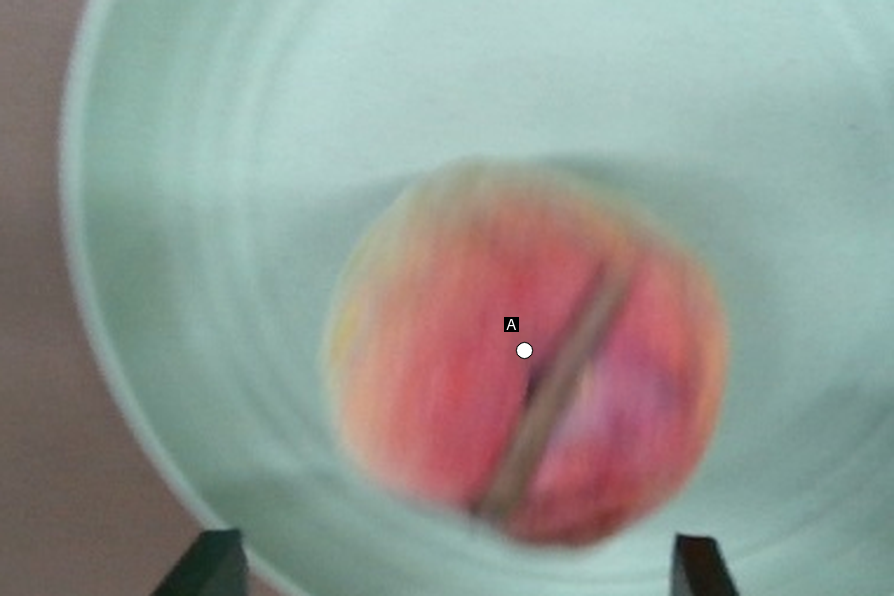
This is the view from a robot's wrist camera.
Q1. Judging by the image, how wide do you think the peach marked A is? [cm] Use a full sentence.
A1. Edge to edge, the peach marked A spans 7.7cm.

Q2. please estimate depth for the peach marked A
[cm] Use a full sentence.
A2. Looking through the camera, the peach marked A is about 17.3cm away.

